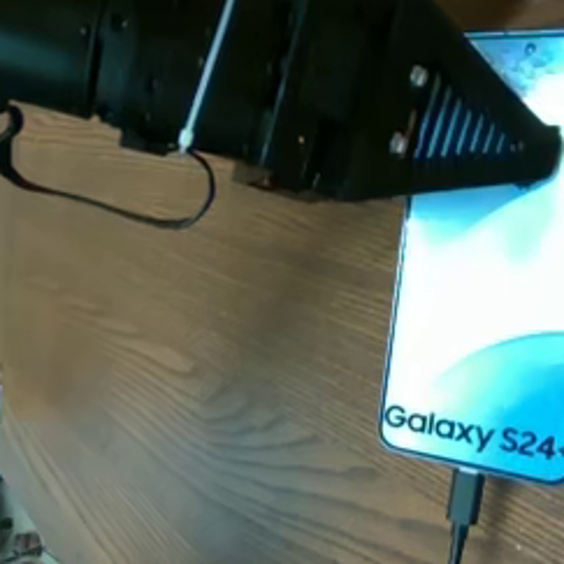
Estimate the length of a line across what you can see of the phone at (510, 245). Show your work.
Real span ~ 16.4 cm
Endpoints: (470, 467), (550, 31)
Span in the image = sqrt((550 - 470)**2 + (467 - 31)**2) = 443 px
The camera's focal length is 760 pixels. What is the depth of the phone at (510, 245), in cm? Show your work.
Depth = focal length * real span / span in the image = 760 * 16.4 / 443 = 28.1 cm
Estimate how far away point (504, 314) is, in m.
0.28
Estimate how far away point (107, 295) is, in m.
0.63
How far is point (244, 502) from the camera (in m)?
0.46
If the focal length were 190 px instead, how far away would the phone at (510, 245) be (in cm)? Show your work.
Depth = focal length * real span / span in the image = 190 * 16.4 / 443 = 7.0 cm
